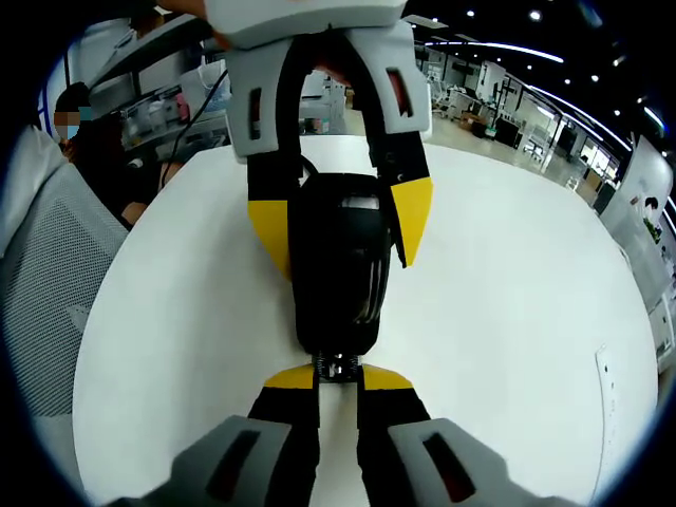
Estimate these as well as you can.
How far away from the viewer does the surface at column 469, row 123 sit in cm?
317.9 centimetres

Range to the surface at column 471, row 99 in cm?
311.3 centimetres

From this vantage point, how far off is the surface at column 423, row 116 in cm?
8.1 centimetres

Could you estimate how far the surface at column 175, row 231 is from the camera in cm?
19.6 centimetres

